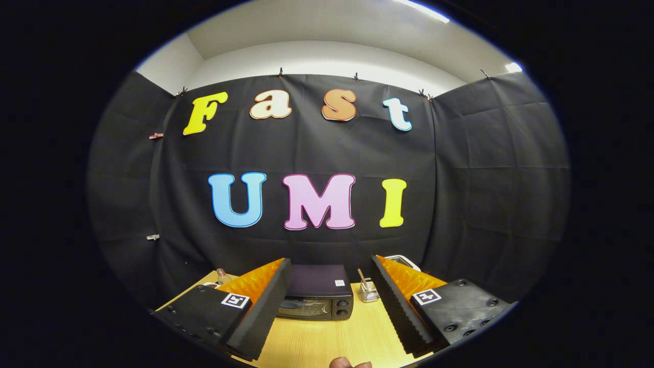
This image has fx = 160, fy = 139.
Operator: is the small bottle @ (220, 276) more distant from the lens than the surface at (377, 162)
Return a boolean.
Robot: false
